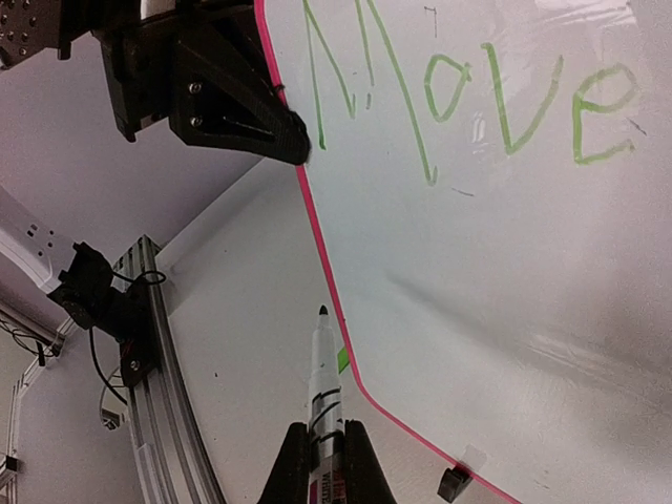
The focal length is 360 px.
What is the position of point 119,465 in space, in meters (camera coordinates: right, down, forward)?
(-0.260, 0.265, 0.344)

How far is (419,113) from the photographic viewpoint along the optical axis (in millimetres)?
97

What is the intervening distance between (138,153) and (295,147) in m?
0.507

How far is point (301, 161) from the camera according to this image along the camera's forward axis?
0.156m

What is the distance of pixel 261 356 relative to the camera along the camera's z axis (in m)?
0.361

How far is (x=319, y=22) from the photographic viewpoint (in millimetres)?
105

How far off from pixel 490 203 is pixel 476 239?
0.015 meters

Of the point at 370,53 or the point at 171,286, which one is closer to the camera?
the point at 370,53

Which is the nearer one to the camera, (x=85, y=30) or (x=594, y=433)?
(x=594, y=433)

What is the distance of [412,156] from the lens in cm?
10.9

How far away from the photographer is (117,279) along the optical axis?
0.573 meters

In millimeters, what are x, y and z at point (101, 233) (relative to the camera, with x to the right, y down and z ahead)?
(-413, -35, 570)

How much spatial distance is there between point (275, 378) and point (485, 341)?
0.256 m

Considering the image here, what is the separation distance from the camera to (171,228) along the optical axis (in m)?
0.636

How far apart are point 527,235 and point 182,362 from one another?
42.3 cm

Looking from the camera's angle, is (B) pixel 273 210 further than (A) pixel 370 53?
Yes

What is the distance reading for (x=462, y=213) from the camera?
0.343 feet
